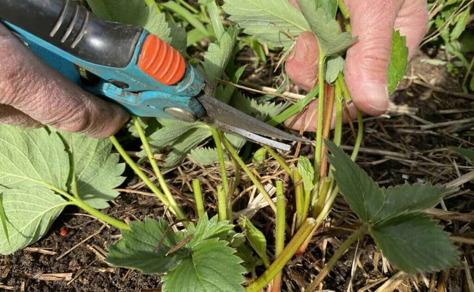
Between the leaf petiole at (157, 169) and the orange locking lever at (161, 61), what's closest to the camera?
The orange locking lever.

From the camera's point of view, which is nearer: the green stem at (320, 116) or the strawberry leaf at (414, 244)?
The strawberry leaf.

Could you tell me how far apart the green stem at (320, 116) and the orange locking lever at (161, 61) really are?
93 millimetres.

In this picture, how far from the camera is the metal shear blade at (243, 124)?
363 millimetres.

Say which is nearer to the lens: the surface at (19, 79) or the surface at (143, 15).
The surface at (19, 79).

Can you tell how far the shear pivot bolt at (181, 114) is from the camera?
354 millimetres.

Distance, the strawberry leaf at (414, 244) to the shear pivot bolt at (181, 114)?
125 millimetres.

please estimate depth for the surface at (111, 104)
367 millimetres.

